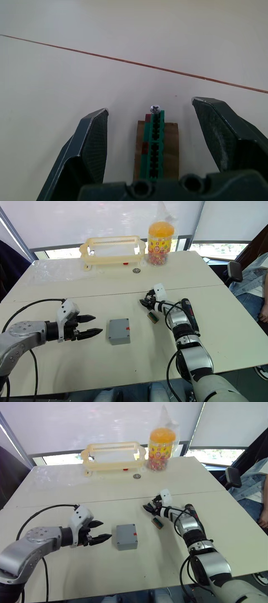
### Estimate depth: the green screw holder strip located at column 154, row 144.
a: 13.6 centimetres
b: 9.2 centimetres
b

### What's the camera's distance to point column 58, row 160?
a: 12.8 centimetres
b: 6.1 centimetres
b

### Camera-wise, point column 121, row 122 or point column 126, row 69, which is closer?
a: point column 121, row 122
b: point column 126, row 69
a

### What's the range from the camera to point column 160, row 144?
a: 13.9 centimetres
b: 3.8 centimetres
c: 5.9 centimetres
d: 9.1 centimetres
d

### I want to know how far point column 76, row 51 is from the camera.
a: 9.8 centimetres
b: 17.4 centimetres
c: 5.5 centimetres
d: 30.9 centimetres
b

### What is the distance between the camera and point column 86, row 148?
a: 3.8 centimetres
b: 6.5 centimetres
b

